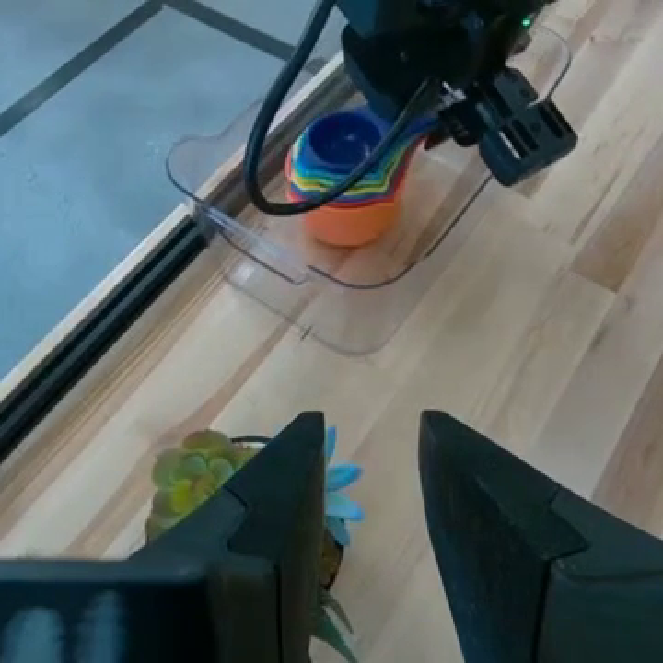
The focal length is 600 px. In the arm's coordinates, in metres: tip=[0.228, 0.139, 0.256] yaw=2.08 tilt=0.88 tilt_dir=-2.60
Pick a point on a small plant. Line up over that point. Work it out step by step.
Small plant: pixel (196, 466)
Where the gripper would land: (366, 608)
Error right in the picture ≈ -0.084 m
Error up in the picture ≈ 0.057 m
Picture right, in the arm's axes = (cos(yaw), sin(yaw)) = (cos(2.08), sin(2.08)) = (-0.487, 0.873)
Picture up, in the arm's axes = (-sin(yaw), cos(yaw)) = (-0.873, -0.487)
Move = error right × picture right + error up × picture up = -0.084 × (-0.487, 0.873) + 0.057 × (-0.873, -0.487) = (-0.009, -0.101) m
New position = tip + move = (0.228, 0.139) + (-0.009, -0.101) = (0.219, 0.038) m
Distance to move = √((-0.009)² + (-0.101)²) = 0.101 m
Lined up to begin with (within 0.02 m)? 0.101 ≥ 0.02, so no
